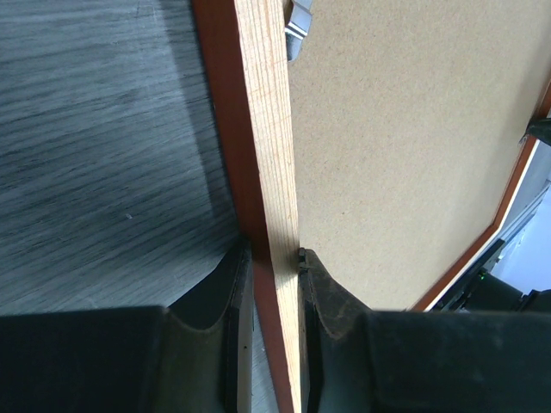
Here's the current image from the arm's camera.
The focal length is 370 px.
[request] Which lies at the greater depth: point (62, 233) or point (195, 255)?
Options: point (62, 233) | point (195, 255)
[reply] point (195, 255)
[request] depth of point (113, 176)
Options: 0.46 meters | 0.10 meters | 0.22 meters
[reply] 0.10 meters
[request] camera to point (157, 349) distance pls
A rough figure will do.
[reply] 0.04 meters
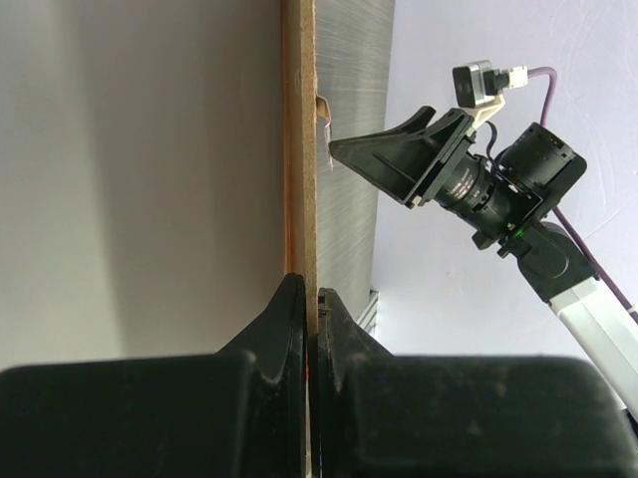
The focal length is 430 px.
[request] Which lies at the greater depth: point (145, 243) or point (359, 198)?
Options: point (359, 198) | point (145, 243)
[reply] point (359, 198)
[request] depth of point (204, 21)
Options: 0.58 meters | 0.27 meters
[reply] 0.27 meters
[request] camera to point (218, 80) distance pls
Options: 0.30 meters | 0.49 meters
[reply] 0.30 meters
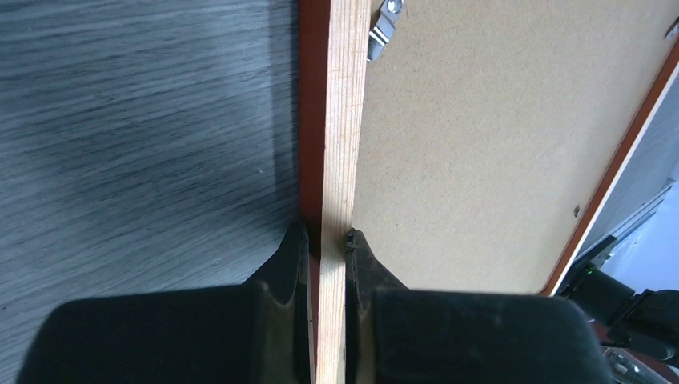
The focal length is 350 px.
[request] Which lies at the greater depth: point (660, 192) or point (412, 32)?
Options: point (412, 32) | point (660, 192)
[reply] point (660, 192)
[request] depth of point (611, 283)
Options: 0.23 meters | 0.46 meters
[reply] 0.46 meters
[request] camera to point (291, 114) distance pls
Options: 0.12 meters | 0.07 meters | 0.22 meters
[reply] 0.12 meters
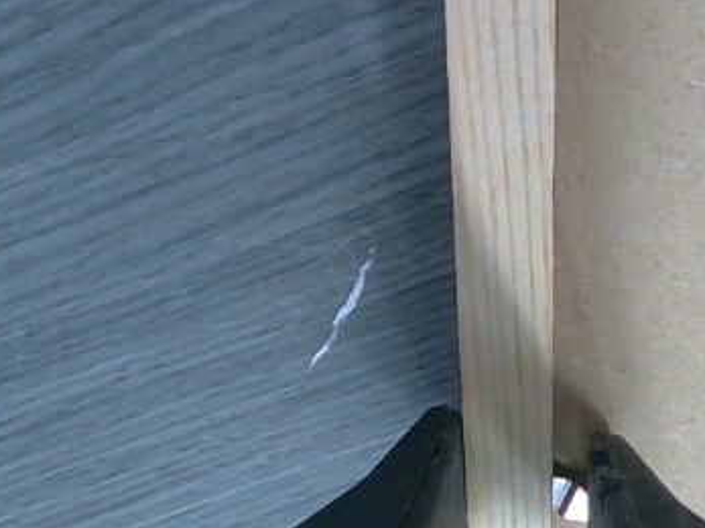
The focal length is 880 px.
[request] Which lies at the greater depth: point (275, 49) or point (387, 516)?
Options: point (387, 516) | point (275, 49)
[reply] point (275, 49)
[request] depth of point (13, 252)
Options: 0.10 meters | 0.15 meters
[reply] 0.15 meters
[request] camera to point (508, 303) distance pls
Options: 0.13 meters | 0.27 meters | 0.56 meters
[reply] 0.13 meters
